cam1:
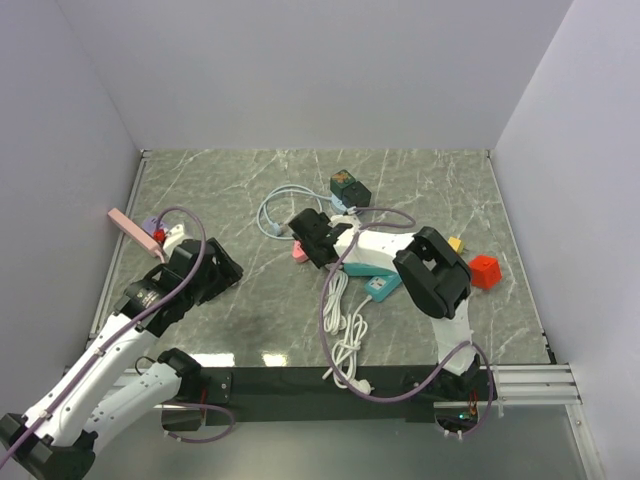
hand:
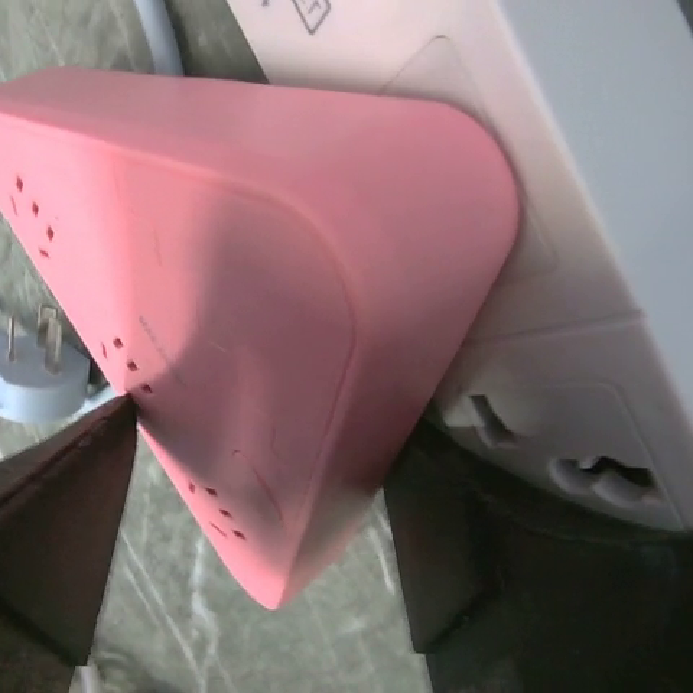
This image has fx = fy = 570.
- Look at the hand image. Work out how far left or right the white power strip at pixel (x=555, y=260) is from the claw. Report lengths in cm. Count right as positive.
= 4.2
